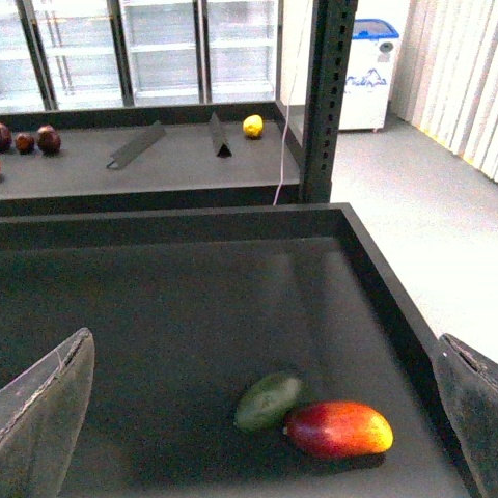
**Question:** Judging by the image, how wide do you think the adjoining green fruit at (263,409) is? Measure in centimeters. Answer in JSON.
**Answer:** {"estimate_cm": 5.1}

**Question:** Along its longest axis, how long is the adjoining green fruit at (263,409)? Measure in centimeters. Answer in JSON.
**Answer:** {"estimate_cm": 9.0}

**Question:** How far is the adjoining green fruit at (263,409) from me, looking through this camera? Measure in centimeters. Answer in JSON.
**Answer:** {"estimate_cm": 49.4}

